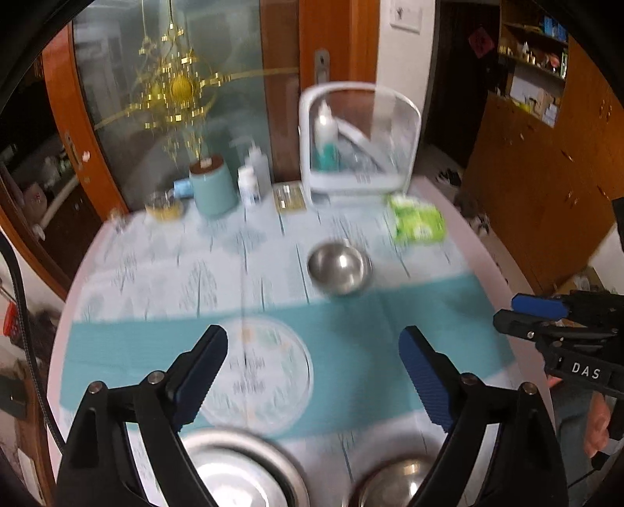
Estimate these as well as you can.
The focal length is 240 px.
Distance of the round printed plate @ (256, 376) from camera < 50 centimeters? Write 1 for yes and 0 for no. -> 1
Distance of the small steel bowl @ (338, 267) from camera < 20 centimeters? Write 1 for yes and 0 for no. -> 0
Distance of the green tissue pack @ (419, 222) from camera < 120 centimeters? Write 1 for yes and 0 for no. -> 1
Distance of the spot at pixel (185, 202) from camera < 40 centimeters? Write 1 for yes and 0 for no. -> 0
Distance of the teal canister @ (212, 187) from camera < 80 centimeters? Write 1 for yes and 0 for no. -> 1
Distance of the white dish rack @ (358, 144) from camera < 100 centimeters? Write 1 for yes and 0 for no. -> 1
